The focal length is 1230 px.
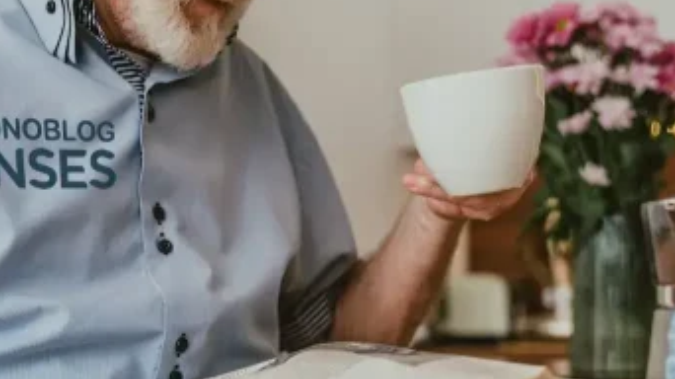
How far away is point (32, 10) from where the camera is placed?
0.95 meters

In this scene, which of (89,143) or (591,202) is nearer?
(89,143)

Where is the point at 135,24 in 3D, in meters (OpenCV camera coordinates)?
(-0.16, -0.13, 0.99)

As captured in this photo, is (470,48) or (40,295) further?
(470,48)

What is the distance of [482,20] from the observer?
2.16 meters

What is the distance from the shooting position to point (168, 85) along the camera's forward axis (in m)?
1.02

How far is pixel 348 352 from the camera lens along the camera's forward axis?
0.84 meters

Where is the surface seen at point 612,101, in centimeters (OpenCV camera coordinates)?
(31, -10, 142)

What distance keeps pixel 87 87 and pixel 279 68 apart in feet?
4.50

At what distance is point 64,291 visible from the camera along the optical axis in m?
0.90

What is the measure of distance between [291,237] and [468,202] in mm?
166

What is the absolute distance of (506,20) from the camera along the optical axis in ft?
6.99

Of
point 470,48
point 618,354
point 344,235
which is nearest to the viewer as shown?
point 344,235

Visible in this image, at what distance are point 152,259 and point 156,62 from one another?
0.59ft

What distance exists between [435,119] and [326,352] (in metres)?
0.18

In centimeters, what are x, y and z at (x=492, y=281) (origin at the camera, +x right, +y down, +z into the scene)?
(27, 16, 222)

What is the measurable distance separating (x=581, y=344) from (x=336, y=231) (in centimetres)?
41

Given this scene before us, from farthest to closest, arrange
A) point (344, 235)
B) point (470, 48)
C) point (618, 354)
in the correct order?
point (470, 48), point (618, 354), point (344, 235)

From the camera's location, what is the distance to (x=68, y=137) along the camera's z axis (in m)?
0.92

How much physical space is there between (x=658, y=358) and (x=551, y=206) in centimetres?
32

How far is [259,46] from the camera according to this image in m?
2.29

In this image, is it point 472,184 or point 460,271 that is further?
point 460,271

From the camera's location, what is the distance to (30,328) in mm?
868
